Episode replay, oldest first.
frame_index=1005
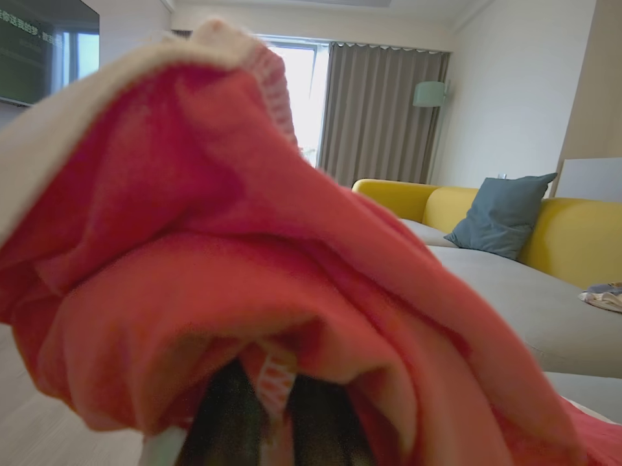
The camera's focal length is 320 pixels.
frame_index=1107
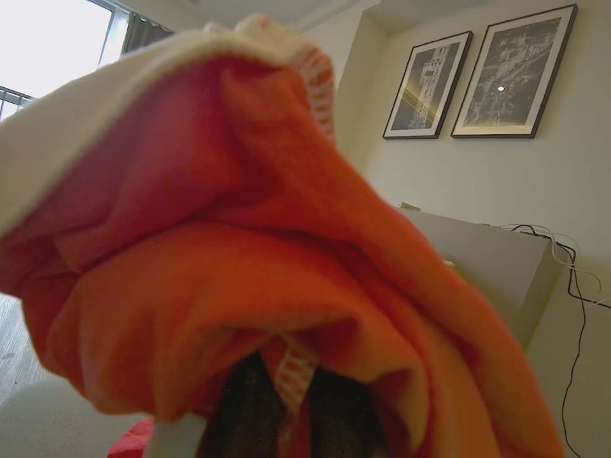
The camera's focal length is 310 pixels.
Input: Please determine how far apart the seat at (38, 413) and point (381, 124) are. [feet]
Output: 7.1 ft.
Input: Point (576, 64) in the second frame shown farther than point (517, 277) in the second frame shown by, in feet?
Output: 0.9 ft.
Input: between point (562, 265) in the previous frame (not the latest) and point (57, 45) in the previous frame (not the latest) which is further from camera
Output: Point (57, 45) in the previous frame (not the latest).
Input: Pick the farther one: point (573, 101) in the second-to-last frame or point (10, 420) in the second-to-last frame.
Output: Point (573, 101) in the second-to-last frame.
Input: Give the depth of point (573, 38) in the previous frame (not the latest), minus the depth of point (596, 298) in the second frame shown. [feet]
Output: 2.4 ft.
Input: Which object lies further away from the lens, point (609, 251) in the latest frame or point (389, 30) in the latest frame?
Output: Point (389, 30) in the latest frame.
